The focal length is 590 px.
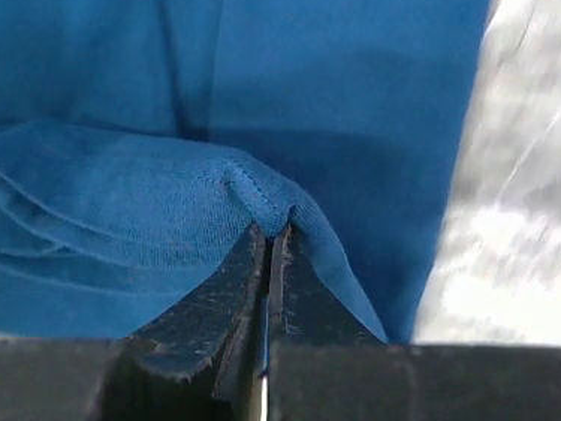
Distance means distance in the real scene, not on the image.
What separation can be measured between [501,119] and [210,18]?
10.1 cm

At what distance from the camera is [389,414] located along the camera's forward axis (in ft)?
0.104

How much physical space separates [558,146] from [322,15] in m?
0.088

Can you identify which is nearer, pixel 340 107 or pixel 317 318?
pixel 317 318

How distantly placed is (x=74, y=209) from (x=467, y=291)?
13.9 centimetres

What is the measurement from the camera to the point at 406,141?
0.193 metres

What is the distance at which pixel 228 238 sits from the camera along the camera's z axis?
0.158 meters

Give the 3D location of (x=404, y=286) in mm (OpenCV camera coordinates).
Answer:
(44, 27, 212)

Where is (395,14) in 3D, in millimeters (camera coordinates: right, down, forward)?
(36, -61, 178)

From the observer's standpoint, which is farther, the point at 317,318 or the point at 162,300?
the point at 162,300

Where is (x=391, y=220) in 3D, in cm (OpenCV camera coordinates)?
(3.8, 0.3, 20.3)

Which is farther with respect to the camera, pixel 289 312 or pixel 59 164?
pixel 59 164

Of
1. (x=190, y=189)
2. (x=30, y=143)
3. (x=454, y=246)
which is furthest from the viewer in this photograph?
(x=454, y=246)

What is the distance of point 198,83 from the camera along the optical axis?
19.9 centimetres

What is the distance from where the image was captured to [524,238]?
204 mm

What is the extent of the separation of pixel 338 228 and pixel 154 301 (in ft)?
0.216

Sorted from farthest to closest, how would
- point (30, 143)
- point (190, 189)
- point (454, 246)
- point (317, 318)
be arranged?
point (454, 246)
point (30, 143)
point (190, 189)
point (317, 318)

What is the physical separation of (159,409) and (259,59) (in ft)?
0.518

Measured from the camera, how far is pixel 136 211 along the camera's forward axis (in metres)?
0.167

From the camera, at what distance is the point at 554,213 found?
7.80 inches

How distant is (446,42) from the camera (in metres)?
0.179

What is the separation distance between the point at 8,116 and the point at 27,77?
18 mm

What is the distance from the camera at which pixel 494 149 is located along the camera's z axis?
19.3 cm
